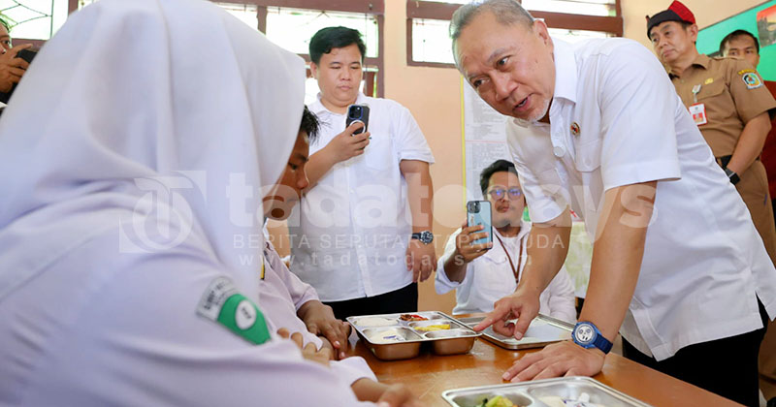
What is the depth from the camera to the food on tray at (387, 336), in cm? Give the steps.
Edges: (369, 338), (402, 333)
True size across the line of sight ≈ 8.3 cm
Apparent size = √((402 − 369)² + (338 − 333)²) = 33 px
Focal length ≈ 480 px
Depth = focal length × true size / apparent size = 480 × 8.3 / 33 = 120.7 cm
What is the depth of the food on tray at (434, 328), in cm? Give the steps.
Edges: (414, 329), (450, 326)
True size across the line of sight ≈ 9.5 cm
Apparent size = √((450 − 414)² + (329 − 326)²) = 36 px
Depth = focal length × true size / apparent size = 480 × 9.5 / 36 = 126.7 cm
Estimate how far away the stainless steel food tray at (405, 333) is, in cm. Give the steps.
Edges: (360, 340), (475, 332)
True size across the line of sight ≈ 27.5 cm
Apparent size = √((475 − 360)² + (340 − 332)²) = 115 px
Depth = focal length × true size / apparent size = 480 × 27.5 / 115 = 114.8 cm
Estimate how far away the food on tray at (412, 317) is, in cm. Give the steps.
Edges: (399, 318), (428, 318)
True size across the line of sight ≈ 8.7 cm
Apparent size = 428 − 399 = 29 px
Depth = focal length × true size / apparent size = 480 × 8.7 / 29 = 144.0 cm
